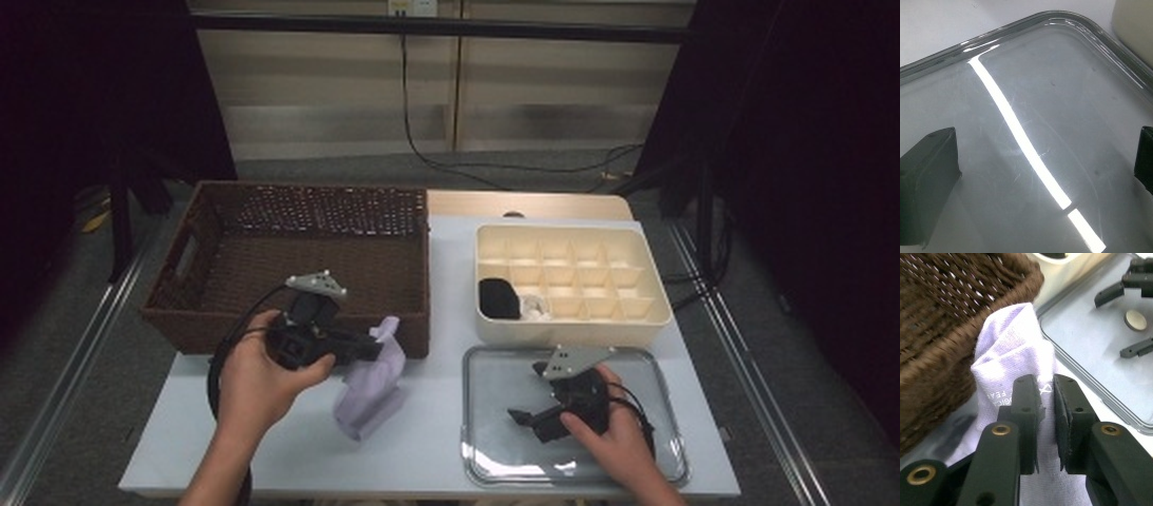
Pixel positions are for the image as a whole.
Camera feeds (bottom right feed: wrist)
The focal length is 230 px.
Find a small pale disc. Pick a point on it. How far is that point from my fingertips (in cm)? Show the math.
Where the fingertips would meet: pixel (1041, 394), depth ≈ 11.4 cm
Small pale disc: pixel (1135, 320), depth ≈ 32.8 cm
Forward = object depth − fingertip depth = 32.8 − 11.4 = 21.4 cm
Right of the fingertips ≈ 15.4 cm
Down from the fingertips ≈ -9.3 cm
Straight-line distance = √(forward² + right² + down²) = √(21.4² + 15.4² + (-9.3)²) = 28.0 cm
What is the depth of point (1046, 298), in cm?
29.4
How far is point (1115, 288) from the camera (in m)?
0.293
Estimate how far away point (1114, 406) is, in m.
0.257
